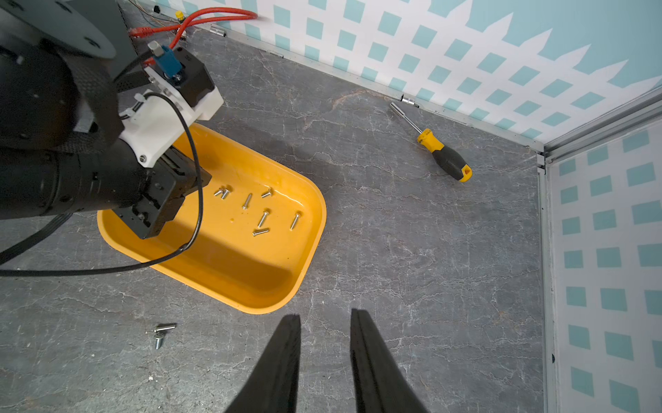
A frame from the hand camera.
Which ways, and how much each, should the gripper shift so its fingertips land on the screw at 159,334, in m? A rough figure will do. 0.21 meters left, then 0.18 meters down, then 0.12 meters forward.
